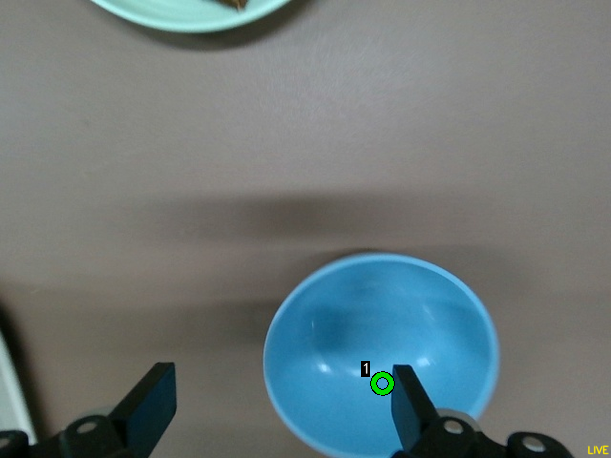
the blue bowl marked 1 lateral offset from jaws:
6.2 centimeters right
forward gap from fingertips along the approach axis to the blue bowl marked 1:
9.1 centimeters
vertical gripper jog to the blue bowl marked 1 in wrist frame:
5.1 centimeters down
